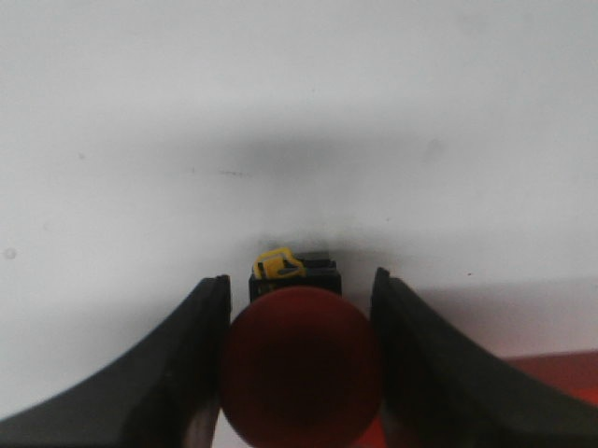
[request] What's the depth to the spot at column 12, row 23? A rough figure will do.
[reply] Roughly 17 cm from the viewpoint.
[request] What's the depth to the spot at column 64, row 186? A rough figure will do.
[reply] Roughly 17 cm from the viewpoint.
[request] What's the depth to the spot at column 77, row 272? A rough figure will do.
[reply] Roughly 17 cm from the viewpoint.
